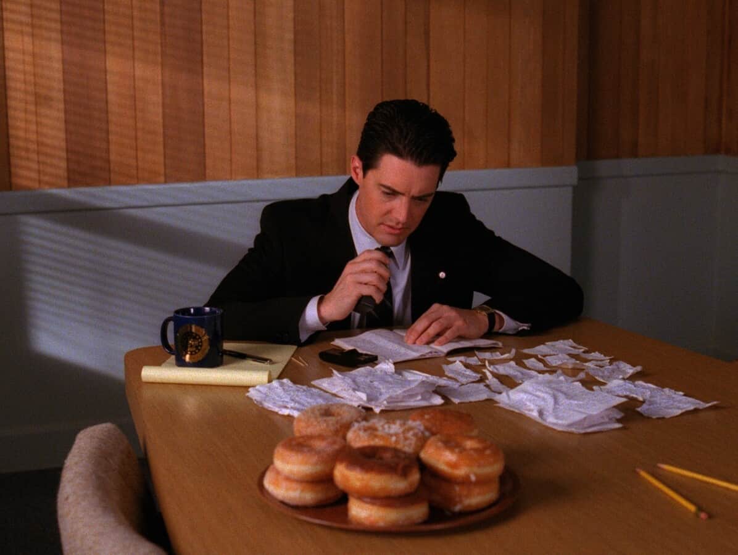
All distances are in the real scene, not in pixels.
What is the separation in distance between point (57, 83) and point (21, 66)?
0.13 meters

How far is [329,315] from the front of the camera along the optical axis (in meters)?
2.25

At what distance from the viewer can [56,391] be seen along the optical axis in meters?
3.72

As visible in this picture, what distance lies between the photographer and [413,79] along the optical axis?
4.07m

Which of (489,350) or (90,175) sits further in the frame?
(90,175)

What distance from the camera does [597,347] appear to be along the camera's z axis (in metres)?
2.22

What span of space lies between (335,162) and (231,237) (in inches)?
20.0

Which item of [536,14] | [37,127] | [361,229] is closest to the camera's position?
[361,229]

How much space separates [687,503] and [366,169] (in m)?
1.36

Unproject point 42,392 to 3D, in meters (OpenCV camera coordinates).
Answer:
(-1.19, 0.42, 3.71)

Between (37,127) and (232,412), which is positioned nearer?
(232,412)

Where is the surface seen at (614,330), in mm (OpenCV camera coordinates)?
(582, 125, 2400)

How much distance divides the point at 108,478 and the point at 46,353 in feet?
8.11

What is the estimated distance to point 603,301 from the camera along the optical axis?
4809 mm

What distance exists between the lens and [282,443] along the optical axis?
4.30 feet

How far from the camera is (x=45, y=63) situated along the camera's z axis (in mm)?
3564

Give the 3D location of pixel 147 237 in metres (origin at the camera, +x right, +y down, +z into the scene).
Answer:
(-0.82, -0.15, 3.75)

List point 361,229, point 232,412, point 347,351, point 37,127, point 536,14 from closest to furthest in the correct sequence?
point 232,412
point 347,351
point 361,229
point 37,127
point 536,14

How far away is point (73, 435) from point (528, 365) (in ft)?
7.46

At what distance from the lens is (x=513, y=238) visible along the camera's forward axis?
14.1ft

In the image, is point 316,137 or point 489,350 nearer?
point 489,350

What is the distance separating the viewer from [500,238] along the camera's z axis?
108 inches

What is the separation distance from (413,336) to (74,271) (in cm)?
189
